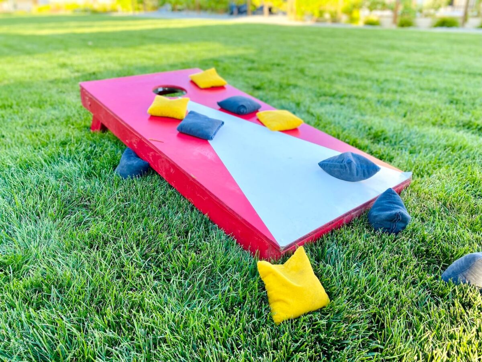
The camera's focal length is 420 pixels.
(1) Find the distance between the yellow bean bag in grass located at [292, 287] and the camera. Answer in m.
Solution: 0.945 metres.
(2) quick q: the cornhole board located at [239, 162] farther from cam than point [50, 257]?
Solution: Yes.
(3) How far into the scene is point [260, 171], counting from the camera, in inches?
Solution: 51.8 inches.
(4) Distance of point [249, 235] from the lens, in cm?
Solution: 109.6 centimetres.
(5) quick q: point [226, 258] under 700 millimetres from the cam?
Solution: No.
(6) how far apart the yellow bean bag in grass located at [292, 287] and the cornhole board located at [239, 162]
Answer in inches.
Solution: 20.4 inches.
